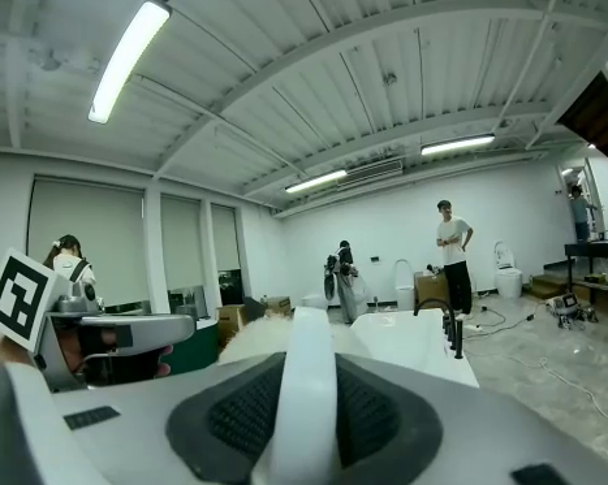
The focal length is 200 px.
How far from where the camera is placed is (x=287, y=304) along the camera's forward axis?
373.3 centimetres

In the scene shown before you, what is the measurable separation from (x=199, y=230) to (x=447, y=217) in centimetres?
385.8

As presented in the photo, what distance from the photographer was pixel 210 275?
9.962 ft

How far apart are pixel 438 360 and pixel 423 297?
2.206m

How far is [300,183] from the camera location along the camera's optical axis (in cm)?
334.8

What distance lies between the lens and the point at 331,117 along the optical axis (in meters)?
2.263

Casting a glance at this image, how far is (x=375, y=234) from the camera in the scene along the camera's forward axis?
4011mm

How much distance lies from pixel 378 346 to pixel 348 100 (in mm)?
2596

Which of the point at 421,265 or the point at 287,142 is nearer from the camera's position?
the point at 287,142

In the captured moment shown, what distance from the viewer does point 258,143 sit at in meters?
2.284

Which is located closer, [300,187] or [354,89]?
[354,89]

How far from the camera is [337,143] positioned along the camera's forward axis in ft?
9.293

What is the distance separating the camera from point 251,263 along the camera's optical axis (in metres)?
3.841

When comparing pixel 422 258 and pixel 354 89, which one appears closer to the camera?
pixel 354 89

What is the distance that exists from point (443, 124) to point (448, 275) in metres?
2.160

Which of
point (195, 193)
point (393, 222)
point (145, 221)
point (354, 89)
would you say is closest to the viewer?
point (354, 89)

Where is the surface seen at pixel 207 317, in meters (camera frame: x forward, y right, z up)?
(2.909, -1.586, -1.215)

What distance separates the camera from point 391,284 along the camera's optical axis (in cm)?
376.9

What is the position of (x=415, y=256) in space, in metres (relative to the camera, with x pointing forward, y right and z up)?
(3.560, 2.217, -0.263)

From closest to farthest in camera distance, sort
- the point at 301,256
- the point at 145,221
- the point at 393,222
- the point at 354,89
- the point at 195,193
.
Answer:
1. the point at 354,89
2. the point at 145,221
3. the point at 195,193
4. the point at 393,222
5. the point at 301,256

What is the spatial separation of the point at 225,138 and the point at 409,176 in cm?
317.2

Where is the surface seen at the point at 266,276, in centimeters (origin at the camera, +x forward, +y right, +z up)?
(411.3, -80.8, -71.9)

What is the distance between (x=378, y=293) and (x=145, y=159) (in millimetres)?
4630
